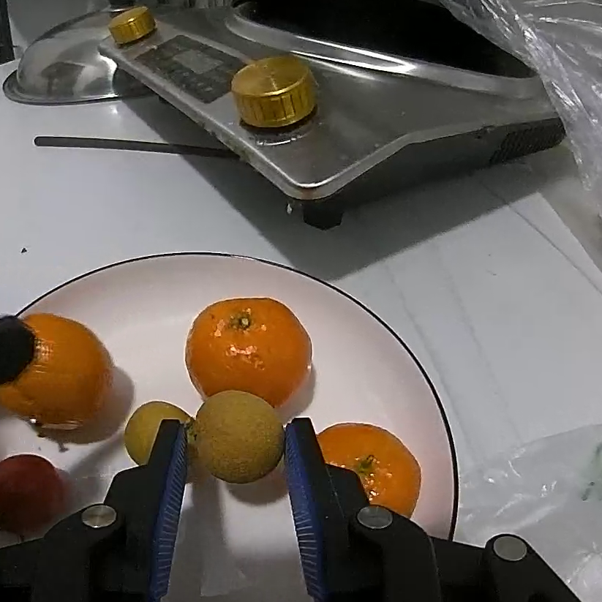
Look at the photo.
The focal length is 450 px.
(1) Would pushing the small red fruit @ column 23, row 491 away from the small brownish-yellow round fruit @ column 239, row 437 send it rightward in this image?
Options: no | yes
Solution: no
(2) If someone pokes the left side of the small brownish-yellow round fruit @ column 239, row 437 from the camera's perspective, does it slide farther or closer with respect to the small red fruit @ column 23, row 491?
Options: farther | closer
Solution: farther
(3) If the cooker is nudged a bit to the right in the camera view, does the horizontal gap between it and the mandarin @ column 249, row 351 shrink?
Options: no | yes
Solution: no
(4) To focus on the cooker instead of the small brownish-yellow round fruit @ column 239, row 437, should a photographer set the lens nearer or farther?
Options: nearer | farther
Solution: farther
(5) Scanning this photo from top to bottom, which of the cooker or the small brownish-yellow round fruit @ column 239, row 437 do you reach last?
Options: the small brownish-yellow round fruit | the cooker
Solution: the small brownish-yellow round fruit
(6) If a spotlight sweeping sideways lit the mandarin @ column 249, row 351 first and then the cooker, which way was it moving, left or right?
Options: left | right
Solution: right
